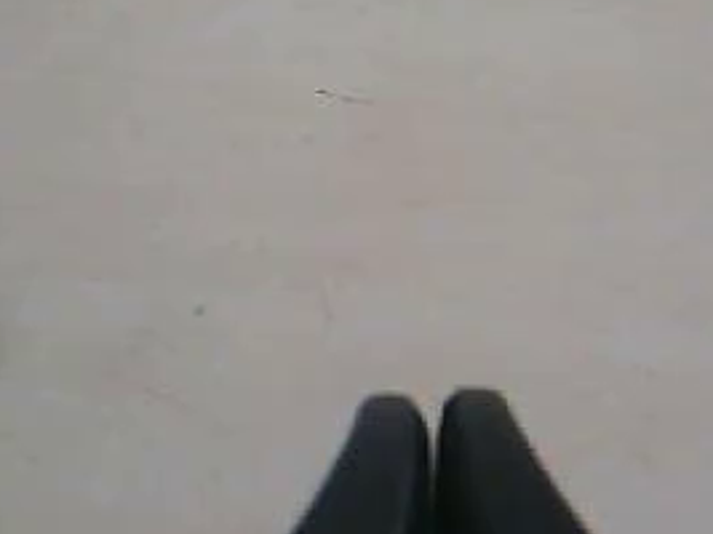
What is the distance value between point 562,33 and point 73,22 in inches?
7.89

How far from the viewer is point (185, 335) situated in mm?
396

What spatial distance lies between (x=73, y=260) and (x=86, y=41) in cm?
13.8

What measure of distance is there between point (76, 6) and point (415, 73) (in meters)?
0.15

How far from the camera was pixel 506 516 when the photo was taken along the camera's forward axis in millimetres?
94

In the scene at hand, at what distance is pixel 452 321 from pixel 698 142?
0.401 feet

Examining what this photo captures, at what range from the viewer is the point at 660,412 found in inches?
14.05

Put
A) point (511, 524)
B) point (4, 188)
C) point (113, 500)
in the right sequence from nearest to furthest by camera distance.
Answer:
point (511, 524) → point (113, 500) → point (4, 188)

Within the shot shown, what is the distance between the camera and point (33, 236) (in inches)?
17.22

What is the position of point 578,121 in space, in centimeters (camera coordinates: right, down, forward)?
(7.9, -5.2, 46.3)

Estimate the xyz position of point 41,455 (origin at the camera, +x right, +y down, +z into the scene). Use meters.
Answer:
(-0.083, 0.049, 0.366)

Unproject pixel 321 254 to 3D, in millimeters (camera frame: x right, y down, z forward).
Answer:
(-11, -4, 418)

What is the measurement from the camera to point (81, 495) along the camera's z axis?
353 millimetres

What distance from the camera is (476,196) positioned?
1.428 feet

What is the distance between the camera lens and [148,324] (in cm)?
40.0

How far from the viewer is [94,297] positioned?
411mm

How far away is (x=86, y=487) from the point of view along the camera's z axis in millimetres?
355

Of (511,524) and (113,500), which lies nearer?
(511,524)

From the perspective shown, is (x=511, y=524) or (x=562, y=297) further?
(x=562, y=297)

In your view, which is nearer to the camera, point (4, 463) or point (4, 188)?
point (4, 463)

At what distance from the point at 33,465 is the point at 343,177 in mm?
143

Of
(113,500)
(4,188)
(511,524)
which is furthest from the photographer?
(4,188)

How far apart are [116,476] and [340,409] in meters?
0.06
